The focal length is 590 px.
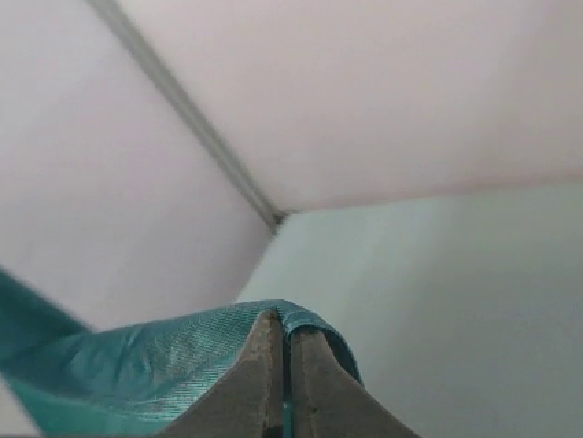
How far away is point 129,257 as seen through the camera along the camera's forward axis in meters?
1.036

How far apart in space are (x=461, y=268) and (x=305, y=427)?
2.574 ft

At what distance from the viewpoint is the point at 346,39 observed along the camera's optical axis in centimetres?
85.7

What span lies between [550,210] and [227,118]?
59.2 centimetres

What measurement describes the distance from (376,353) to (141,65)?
655 mm

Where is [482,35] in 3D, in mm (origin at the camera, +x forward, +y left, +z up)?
(754, -239, 230)

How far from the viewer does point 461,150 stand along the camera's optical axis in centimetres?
90.2

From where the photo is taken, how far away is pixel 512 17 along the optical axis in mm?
719

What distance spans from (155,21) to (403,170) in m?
0.487

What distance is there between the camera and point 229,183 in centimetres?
120.8

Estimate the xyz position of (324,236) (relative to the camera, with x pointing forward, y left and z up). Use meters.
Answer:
(1.073, -0.060, -0.034)

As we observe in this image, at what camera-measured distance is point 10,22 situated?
3.003 feet

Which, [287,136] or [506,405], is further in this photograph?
[287,136]

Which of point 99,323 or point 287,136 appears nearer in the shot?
point 99,323

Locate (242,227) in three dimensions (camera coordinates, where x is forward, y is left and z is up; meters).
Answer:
(1.225, 0.102, -0.018)

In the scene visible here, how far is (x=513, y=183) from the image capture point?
0.896 metres

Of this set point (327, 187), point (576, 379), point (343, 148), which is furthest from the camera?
point (327, 187)

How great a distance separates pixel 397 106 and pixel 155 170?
1.486 feet

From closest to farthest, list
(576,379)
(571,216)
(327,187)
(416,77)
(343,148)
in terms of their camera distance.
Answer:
(576,379) < (571,216) < (416,77) < (343,148) < (327,187)

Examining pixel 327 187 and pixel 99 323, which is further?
pixel 327 187

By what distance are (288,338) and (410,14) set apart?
735 millimetres

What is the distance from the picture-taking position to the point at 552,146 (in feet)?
2.694

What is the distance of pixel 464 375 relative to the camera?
0.692 meters
